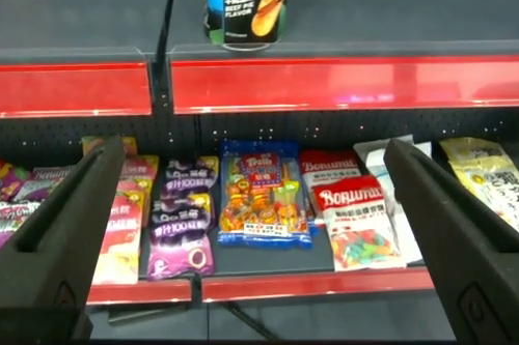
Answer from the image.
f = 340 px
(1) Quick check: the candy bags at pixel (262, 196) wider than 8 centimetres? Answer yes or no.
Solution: yes
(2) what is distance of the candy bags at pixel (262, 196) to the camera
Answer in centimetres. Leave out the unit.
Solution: 62
